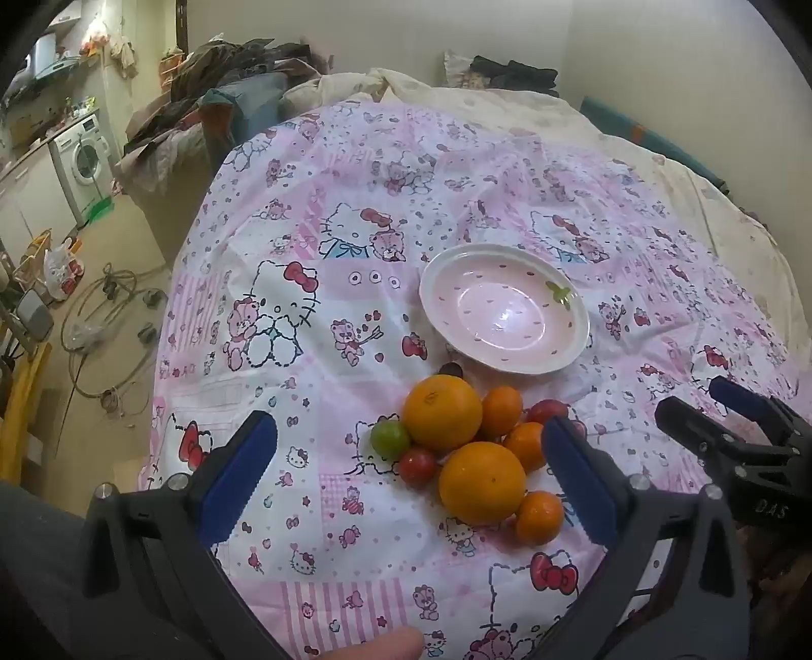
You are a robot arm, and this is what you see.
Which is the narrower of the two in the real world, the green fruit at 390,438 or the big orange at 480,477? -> the green fruit
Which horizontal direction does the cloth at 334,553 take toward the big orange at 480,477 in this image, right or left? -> right
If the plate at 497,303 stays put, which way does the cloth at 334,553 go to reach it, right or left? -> right
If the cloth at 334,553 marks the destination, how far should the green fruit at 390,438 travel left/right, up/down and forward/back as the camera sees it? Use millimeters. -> 37 millimeters to the left / 70 millimeters down / 56 millimeters back
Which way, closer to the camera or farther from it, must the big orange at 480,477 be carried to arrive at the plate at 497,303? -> farther
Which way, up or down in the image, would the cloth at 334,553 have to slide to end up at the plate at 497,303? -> up
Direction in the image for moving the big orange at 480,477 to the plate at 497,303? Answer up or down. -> up
